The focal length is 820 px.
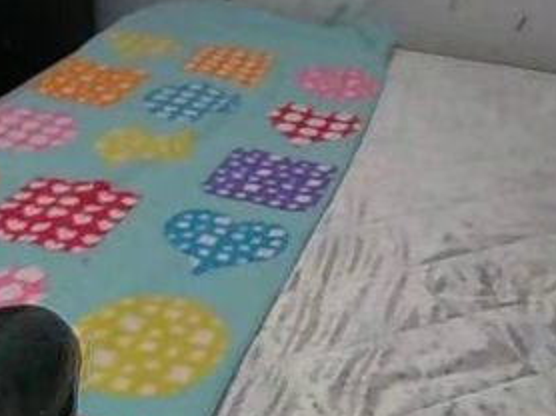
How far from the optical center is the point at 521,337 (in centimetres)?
71.2

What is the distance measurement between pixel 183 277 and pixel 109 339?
11.2 centimetres

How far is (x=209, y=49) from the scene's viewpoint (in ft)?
4.220

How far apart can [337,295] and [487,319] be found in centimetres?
13.8

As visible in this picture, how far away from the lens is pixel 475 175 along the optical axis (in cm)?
100.3

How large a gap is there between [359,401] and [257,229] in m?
0.267

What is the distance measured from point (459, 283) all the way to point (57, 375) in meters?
0.724

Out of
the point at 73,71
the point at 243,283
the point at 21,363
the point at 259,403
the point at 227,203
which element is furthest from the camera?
the point at 73,71

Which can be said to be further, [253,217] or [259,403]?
[253,217]

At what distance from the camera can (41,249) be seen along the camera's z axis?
779 mm

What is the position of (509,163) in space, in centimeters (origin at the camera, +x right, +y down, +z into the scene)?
(29.0, -5.5, 104.1)

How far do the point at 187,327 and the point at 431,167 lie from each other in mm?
444

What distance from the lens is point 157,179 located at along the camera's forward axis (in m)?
0.920

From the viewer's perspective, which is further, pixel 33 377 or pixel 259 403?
pixel 259 403

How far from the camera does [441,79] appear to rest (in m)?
1.296

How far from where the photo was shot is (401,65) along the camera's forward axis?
133.8cm

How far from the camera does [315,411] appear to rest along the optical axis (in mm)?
608

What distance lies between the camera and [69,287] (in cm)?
72.9

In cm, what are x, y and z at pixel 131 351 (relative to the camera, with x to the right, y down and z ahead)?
(-12.0, 11.6, 65.4)

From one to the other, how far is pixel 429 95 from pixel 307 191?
385 millimetres

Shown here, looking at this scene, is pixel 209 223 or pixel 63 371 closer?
pixel 63 371

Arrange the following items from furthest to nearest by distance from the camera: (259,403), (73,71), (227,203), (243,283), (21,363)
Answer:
1. (73,71)
2. (227,203)
3. (243,283)
4. (259,403)
5. (21,363)

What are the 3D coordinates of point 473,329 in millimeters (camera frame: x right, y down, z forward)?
(172, 108, 717)
